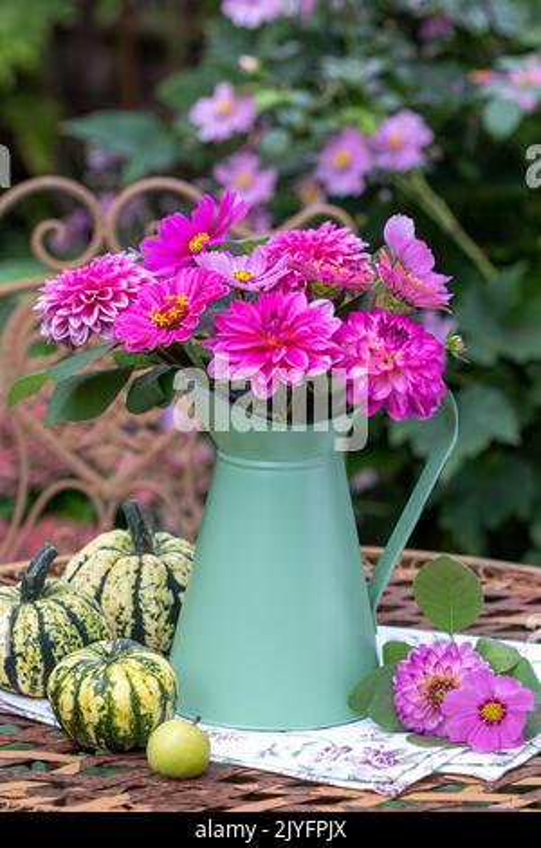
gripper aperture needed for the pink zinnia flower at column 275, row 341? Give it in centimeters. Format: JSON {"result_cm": 8.3}
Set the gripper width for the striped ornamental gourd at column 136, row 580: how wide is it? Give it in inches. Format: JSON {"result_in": 3.8}
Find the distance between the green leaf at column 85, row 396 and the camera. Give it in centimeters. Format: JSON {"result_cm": 177.5}
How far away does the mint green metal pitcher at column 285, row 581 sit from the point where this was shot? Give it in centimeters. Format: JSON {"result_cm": 176.8}
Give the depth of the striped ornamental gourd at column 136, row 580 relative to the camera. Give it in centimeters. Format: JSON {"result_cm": 187.7}
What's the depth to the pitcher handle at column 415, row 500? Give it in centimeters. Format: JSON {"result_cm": 181.1}
